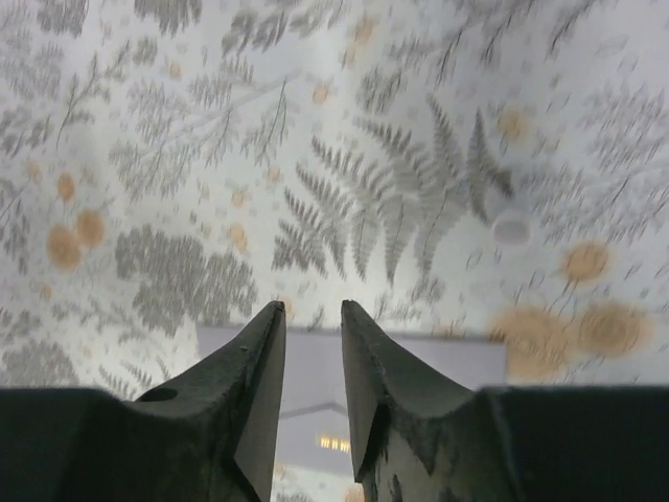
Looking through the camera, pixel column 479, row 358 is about 0.269 m away.
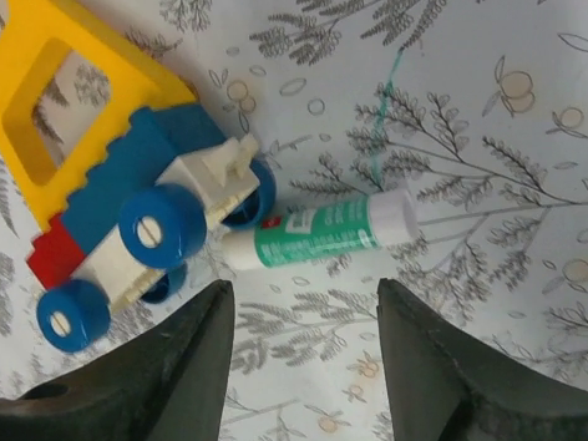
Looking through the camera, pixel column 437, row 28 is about 0.175 m away.
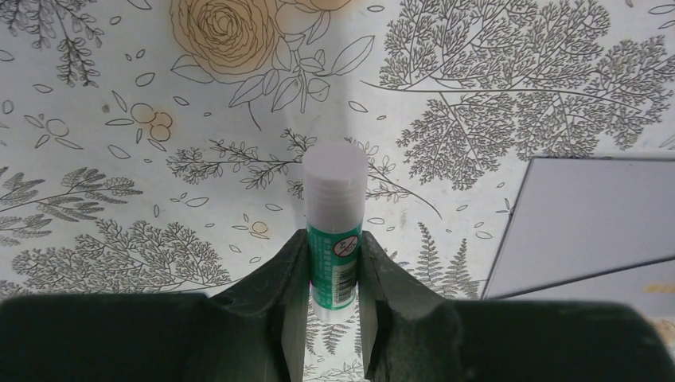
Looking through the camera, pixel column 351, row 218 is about 0.109 m away.
